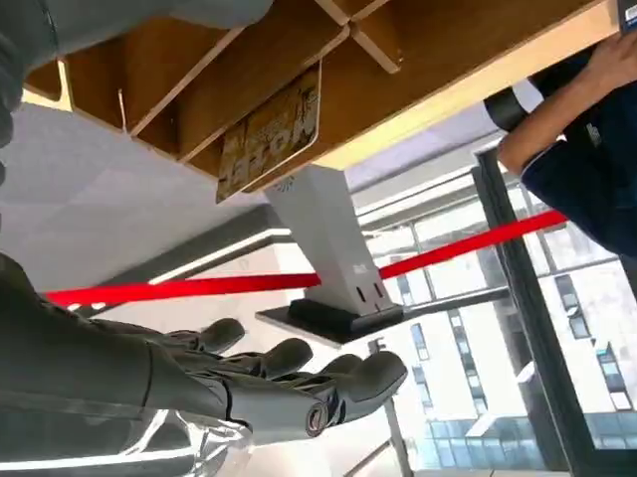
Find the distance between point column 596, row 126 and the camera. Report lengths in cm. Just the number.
79.2
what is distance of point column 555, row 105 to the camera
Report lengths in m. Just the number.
0.758
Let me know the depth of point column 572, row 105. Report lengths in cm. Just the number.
74.4
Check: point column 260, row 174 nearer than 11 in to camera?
Yes.
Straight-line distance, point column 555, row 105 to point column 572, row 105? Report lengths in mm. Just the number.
25
